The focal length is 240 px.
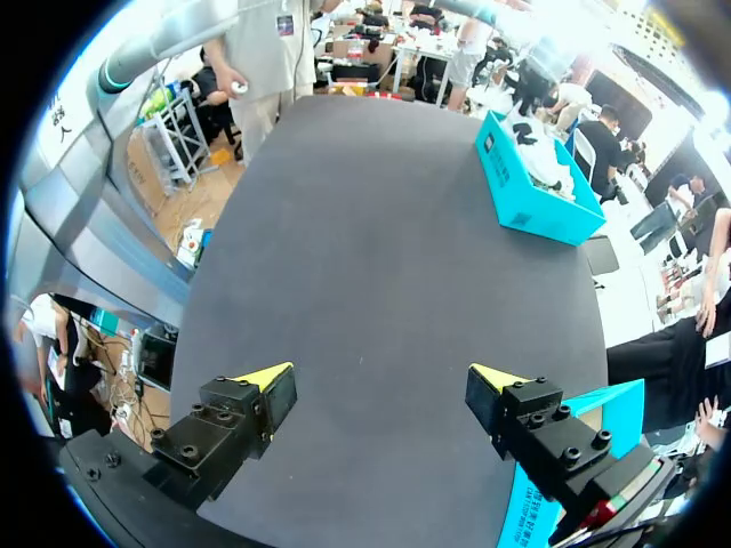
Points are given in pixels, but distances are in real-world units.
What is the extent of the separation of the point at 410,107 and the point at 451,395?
0.905 metres

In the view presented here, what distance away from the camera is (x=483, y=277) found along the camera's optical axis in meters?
0.446

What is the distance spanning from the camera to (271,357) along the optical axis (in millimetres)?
342

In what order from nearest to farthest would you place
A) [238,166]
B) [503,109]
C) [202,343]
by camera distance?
[202,343] < [238,166] < [503,109]

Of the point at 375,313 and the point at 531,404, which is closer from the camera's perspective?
the point at 531,404

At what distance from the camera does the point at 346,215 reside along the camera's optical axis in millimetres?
469

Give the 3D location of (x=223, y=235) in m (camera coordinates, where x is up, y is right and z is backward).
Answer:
(0.095, -0.334, -0.420)

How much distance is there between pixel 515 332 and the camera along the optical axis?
40.6cm

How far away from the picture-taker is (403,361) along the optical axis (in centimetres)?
36.6

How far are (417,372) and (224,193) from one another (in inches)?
69.48

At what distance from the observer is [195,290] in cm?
36.5

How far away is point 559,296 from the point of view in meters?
0.453

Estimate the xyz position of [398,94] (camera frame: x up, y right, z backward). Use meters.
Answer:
(1.763, 0.149, -1.765)

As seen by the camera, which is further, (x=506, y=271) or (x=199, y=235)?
(x=199, y=235)

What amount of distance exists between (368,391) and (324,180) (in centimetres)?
44.3

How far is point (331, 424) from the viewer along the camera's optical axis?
1.024 feet

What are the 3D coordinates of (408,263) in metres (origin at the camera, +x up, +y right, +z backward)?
(0.033, 0.048, -0.439)

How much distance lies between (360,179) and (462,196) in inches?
9.62

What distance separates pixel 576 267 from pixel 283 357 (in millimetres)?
719

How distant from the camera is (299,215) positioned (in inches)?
18.00

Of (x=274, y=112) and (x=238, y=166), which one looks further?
(x=238, y=166)

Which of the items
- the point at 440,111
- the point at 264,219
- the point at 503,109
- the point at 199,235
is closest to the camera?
the point at 264,219

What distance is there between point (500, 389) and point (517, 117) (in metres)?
0.671
